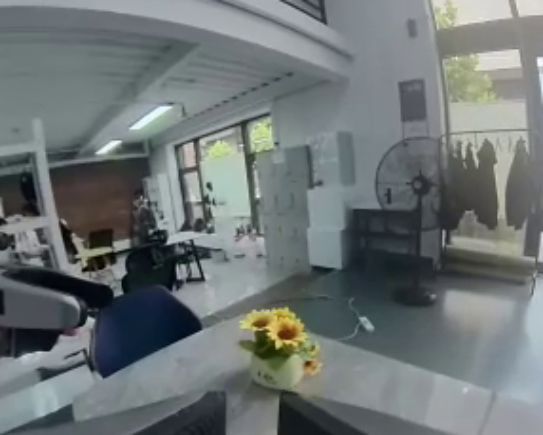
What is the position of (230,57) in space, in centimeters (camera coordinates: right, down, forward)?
(-46.1, -189.7, 317.8)

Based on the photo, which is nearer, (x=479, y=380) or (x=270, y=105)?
(x=479, y=380)

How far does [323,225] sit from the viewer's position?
11.921 feet

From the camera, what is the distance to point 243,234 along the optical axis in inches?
206.59

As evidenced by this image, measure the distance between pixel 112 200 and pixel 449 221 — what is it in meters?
5.533

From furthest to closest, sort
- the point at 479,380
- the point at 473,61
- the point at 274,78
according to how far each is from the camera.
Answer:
the point at 274,78
the point at 473,61
the point at 479,380

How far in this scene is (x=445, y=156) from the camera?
9.487 feet

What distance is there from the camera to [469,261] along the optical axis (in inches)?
118.23

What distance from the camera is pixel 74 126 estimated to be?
4120 mm

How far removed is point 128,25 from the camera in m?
1.665

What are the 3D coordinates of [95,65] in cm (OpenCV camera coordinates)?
(-178.9, -162.8, 253.0)

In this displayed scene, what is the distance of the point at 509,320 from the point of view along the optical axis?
1934 mm

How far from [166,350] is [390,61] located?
373.7cm

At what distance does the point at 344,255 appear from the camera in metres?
3.541

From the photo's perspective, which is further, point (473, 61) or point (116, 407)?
point (473, 61)

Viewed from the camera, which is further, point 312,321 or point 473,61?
point 473,61

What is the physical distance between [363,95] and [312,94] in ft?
2.550

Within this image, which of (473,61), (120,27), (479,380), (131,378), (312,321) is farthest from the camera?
(473,61)

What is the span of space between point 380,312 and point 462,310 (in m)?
0.751

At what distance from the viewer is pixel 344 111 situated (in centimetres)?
367.2

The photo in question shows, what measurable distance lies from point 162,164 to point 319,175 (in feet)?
10.935

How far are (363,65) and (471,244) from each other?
8.382 ft

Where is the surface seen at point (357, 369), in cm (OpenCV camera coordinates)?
(22.2, 37.7, 64.5)
